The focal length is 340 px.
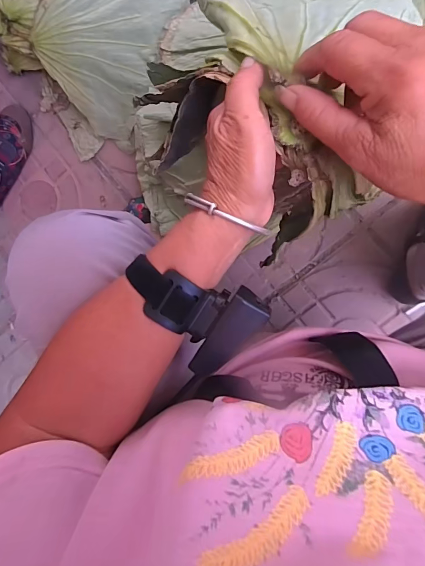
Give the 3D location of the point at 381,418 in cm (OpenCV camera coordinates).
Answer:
(9.7, 7.5, 24.1)

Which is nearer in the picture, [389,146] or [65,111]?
[389,146]

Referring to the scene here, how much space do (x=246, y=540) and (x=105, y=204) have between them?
2.130ft

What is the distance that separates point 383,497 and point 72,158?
0.73 m

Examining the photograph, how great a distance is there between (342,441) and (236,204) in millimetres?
153

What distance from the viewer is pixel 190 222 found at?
0.24 m

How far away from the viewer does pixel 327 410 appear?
0.784 ft

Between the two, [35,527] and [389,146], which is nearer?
[389,146]

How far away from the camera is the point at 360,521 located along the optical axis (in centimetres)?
21.3

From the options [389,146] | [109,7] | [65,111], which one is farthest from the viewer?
[65,111]

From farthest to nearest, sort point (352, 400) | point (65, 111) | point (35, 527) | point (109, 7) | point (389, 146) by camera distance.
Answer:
point (65, 111) > point (109, 7) > point (352, 400) > point (35, 527) > point (389, 146)

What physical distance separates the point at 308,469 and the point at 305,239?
53.6 centimetres

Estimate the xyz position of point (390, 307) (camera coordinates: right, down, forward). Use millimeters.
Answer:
(331, 32, 732)

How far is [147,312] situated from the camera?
244 mm

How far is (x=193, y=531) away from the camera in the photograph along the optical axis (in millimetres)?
185

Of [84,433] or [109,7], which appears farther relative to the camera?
[109,7]

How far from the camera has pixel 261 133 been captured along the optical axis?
211mm

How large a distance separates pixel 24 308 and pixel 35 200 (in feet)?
1.81

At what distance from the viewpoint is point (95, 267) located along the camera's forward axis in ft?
0.92

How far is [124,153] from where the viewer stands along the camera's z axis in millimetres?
686

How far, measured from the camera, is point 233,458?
22.2 centimetres

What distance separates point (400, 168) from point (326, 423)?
154mm

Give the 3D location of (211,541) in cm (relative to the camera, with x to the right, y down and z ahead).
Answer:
(-0.3, 11.5, 18.8)
